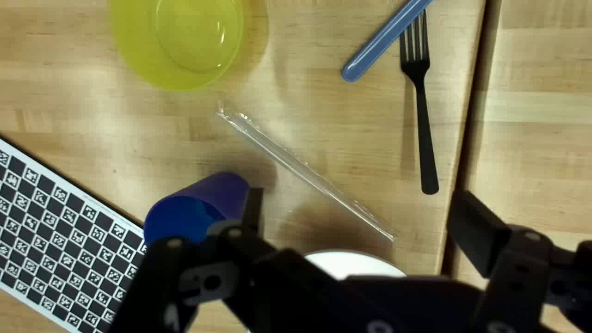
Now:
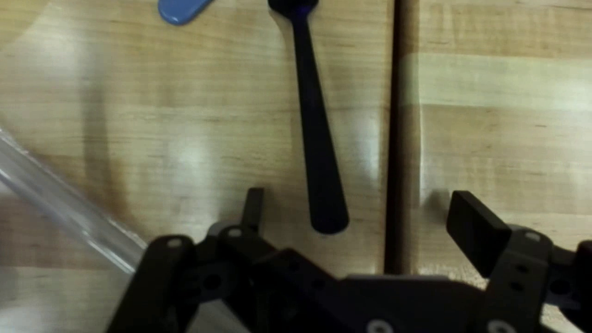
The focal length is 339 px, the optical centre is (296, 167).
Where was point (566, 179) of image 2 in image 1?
[565, 161]
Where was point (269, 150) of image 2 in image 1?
[397, 145]
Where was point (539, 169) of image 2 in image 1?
[549, 156]
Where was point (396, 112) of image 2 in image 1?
[469, 124]
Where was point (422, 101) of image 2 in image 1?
[485, 119]
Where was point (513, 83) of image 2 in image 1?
[543, 107]
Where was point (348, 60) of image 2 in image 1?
[444, 97]
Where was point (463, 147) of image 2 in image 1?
[506, 144]
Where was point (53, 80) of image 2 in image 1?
[290, 112]
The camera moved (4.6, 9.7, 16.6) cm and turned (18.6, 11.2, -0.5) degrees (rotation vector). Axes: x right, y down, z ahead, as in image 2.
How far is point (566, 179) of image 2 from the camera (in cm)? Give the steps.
In image 1: (565, 161)
Lens distortion: small
Corrected for the turn = (565, 161) rotated by (-18.6, -11.2, 0.5) degrees = (479, 270)
Disparity in y = 270 − 179 = 91 px
Pixels from centre = 270 − 167 = 103 px
Depth = (focal length × move down − pixels from centre × move ahead) ÷ disparity = (339 × 9.7 − 103 × 16.6) ÷ 91 = (3288.3 − 1709.8) ÷ 91 = 1578.5 ÷ 91 = 17.3 cm
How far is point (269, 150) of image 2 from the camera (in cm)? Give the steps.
In image 1: (397, 145)
Lens distortion: small
Corrected for the turn = (397, 145) rotated by (-18.6, -11.2, 0.5) degrees = (329, 257)
Disparity in y = 257 − 150 = 107 px
Pixels from centre = 257 − 167 = 90 px
Depth = (focal length × move down − pixels from centre × move ahead) ÷ disparity = (339 × 9.7 − 90 × 16.6) ÷ 107 = (3288.3 − 1494) ÷ 107 = 1794.3 ÷ 107 = 16.8 cm
